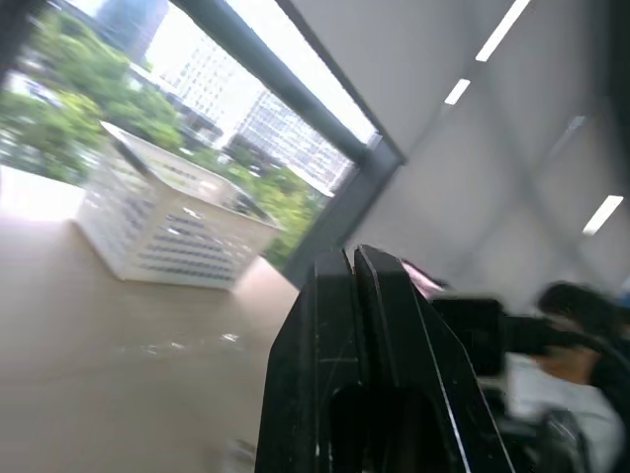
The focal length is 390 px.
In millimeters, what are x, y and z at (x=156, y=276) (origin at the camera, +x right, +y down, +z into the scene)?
(-190, 48, 469)

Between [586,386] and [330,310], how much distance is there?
0.582ft

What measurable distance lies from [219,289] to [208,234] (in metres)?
0.13

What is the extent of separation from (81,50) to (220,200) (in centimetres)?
49.0

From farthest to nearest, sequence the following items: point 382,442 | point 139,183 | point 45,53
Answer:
point 45,53 → point 139,183 → point 382,442

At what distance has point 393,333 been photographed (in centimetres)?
6.4

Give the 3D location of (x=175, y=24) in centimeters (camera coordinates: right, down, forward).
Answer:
(-30.6, -46.6, 85.4)

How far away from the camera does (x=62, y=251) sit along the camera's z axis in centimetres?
41.8

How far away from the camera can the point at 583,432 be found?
0.17 m

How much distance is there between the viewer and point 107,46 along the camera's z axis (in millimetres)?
810

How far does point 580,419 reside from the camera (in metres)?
0.17

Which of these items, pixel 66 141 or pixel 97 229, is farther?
pixel 66 141

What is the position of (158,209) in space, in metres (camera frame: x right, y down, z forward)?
(-0.170, -0.030, 0.427)

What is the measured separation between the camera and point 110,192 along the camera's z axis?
464 mm

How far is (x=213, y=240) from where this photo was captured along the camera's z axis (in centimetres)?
48.9

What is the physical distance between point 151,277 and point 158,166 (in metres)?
0.14

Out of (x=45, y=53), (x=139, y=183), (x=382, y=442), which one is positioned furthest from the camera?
(x=45, y=53)

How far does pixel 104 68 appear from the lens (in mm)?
825

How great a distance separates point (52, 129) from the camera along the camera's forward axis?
817 mm

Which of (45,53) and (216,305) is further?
(45,53)

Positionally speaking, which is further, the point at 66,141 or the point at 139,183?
the point at 66,141

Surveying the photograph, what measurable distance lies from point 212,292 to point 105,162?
217 mm

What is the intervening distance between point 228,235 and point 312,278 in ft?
1.42
